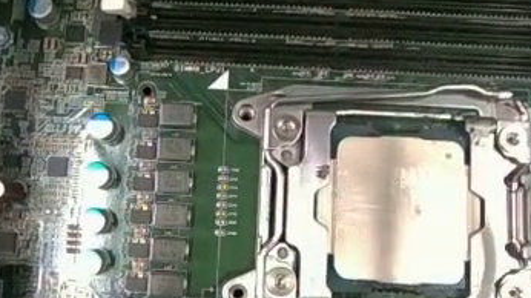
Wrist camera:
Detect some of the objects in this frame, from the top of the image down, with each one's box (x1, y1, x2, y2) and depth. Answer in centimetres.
1. cylindrical capacitor: [107, 52, 135, 84], 19.1 cm
2. cylindrical capacitor: [86, 112, 121, 143], 18.8 cm
3. cylindrical capacitor: [83, 160, 120, 190], 18.6 cm
4. cylindrical capacitor: [80, 207, 117, 235], 18.5 cm
5. cylindrical capacitor: [77, 249, 114, 278], 18.3 cm

